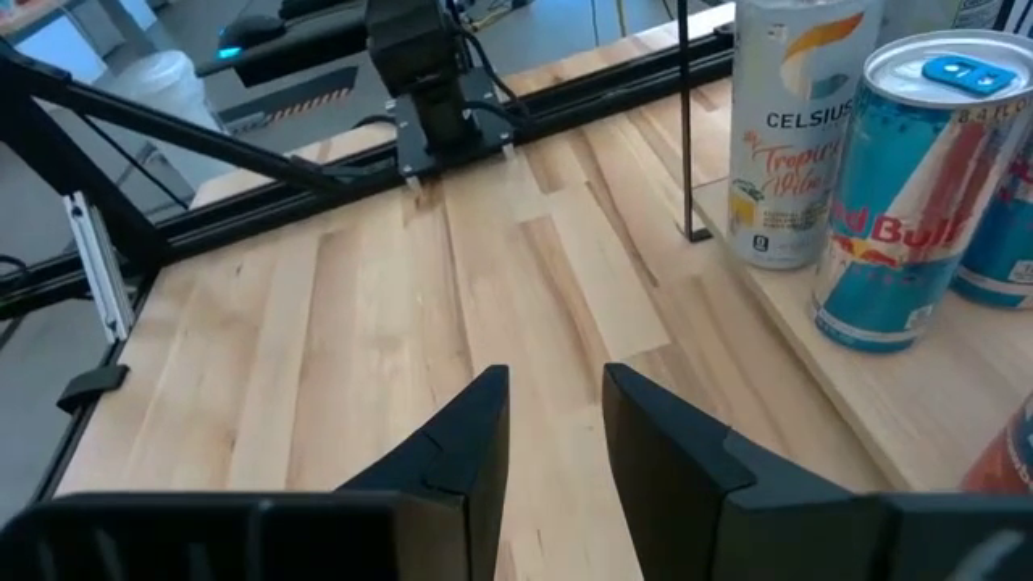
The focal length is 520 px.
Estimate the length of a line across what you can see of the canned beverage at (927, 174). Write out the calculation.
Actual span ≈ 13.6 cm
Endpoints: (884, 351), (962, 31)
Apparent span = √((962 - 884)² + (351 - 31)²) = 329 px
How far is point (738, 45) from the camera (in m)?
0.25
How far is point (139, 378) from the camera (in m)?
0.46
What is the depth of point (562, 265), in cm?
42.5
